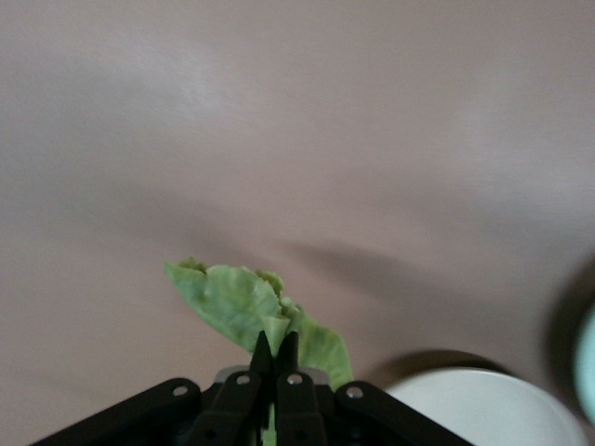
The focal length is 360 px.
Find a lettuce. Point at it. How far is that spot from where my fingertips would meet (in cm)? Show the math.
Where the fingertips would meet: pixel (277, 363), depth ≈ 16.4 cm
Lettuce: pixel (244, 302), depth ≈ 16.1 cm
Forward = object depth − fingertip depth = 16.1 − 16.4 = -0.3 cm
Right of the fingertips ≈ -1.5 cm
Down from the fingertips ≈ -2.9 cm
Distance = √(forward² + right² + down²) = √((-0.3)² + (-1.5)² + (-2.9)²) = 3.3 cm
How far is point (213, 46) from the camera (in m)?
0.276
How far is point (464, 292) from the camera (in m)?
0.300
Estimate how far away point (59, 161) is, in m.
0.307
